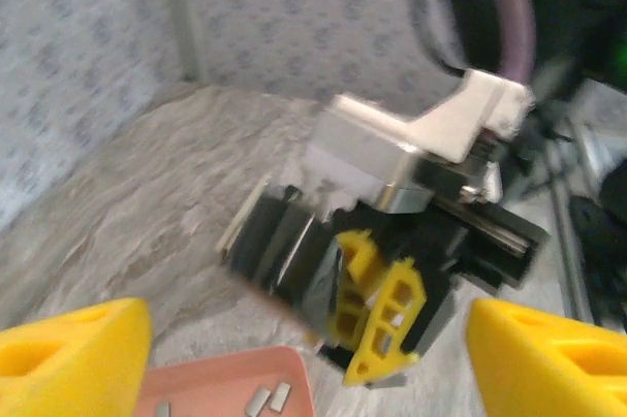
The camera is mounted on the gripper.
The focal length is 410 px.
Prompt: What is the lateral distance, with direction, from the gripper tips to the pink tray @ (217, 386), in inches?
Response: left 3.4 inches

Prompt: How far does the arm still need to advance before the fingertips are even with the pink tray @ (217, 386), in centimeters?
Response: around 19.4 centimeters

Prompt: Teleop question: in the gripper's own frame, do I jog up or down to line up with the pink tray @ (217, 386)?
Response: down

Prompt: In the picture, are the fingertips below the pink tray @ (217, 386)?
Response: no

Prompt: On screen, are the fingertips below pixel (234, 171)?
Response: yes

